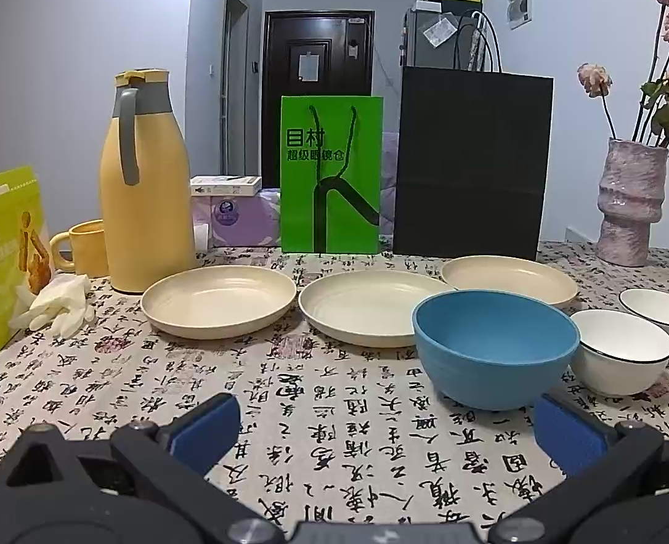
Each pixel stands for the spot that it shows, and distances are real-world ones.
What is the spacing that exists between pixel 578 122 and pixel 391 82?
3464 mm

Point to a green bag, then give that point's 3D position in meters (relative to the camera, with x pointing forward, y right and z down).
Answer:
(330, 174), at (0.787, -0.009, -0.168)

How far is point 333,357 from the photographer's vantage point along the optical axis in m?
0.483

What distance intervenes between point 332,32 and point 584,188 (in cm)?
397.7

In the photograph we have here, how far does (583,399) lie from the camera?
0.389m

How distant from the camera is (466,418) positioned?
1.236 ft

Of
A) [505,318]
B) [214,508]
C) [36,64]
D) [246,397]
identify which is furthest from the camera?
[36,64]

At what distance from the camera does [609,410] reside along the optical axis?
0.364 meters

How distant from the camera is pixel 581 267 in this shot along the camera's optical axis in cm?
77.1

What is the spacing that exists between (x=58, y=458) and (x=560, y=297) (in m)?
0.652

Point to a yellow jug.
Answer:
[147, 182]

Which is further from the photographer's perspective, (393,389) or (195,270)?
(195,270)

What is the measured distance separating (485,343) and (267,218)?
1.684ft

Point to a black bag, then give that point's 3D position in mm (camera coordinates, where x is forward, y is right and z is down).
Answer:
(474, 164), at (746, 235, -186)

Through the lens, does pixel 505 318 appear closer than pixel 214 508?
No

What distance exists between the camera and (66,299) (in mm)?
540

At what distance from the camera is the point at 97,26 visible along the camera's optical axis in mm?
2611

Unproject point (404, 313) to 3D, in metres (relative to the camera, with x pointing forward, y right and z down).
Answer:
(0.585, 0.089, 0.053)

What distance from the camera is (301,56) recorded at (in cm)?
478.2

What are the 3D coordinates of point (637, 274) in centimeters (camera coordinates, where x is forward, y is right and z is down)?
(73.0, 56.7, 0.2)

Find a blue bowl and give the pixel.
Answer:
[495,347]
